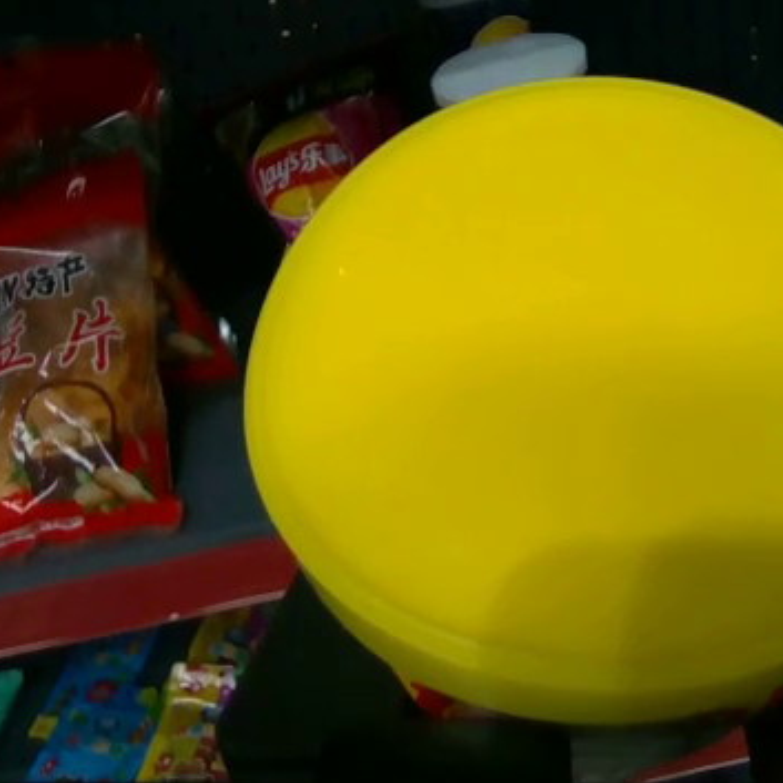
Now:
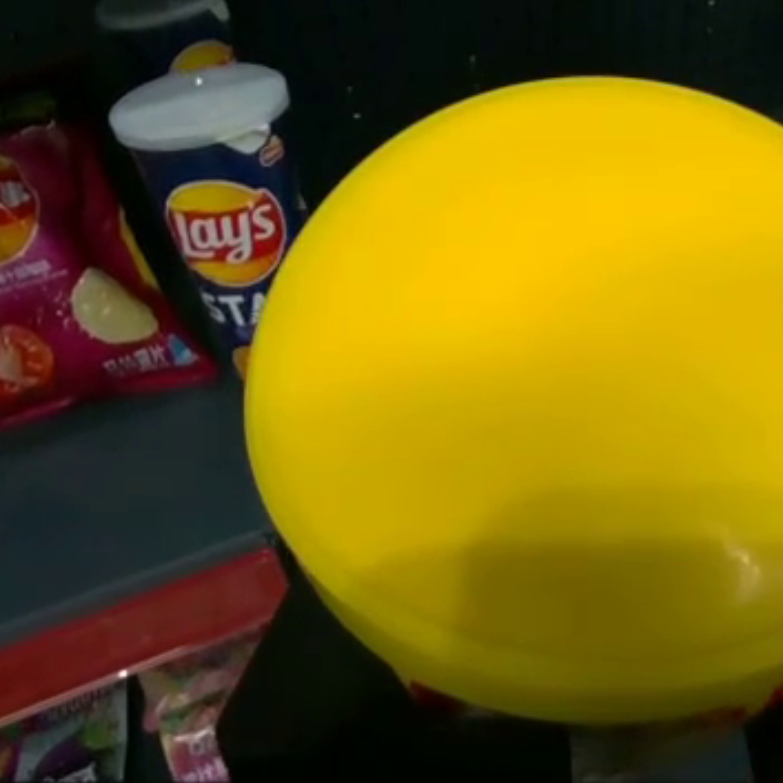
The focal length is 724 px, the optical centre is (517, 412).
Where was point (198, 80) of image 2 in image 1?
[506, 49]
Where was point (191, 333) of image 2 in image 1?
hidden
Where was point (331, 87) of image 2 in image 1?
[611, 59]
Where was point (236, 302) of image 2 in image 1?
hidden
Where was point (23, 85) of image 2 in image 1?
[351, 61]
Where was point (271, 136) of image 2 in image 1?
hidden
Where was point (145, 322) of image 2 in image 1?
hidden
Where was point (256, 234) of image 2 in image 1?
hidden
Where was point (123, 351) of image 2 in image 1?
hidden
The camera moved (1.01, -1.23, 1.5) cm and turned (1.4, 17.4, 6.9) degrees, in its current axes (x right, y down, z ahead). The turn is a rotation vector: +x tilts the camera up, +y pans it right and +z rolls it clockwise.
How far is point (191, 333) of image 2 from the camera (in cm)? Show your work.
In image 1: hidden, so can't triangulate
Depth ≈ 49.2 cm
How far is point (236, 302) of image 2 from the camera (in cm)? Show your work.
In image 1: hidden, so can't triangulate
Depth ≈ 32.2 cm
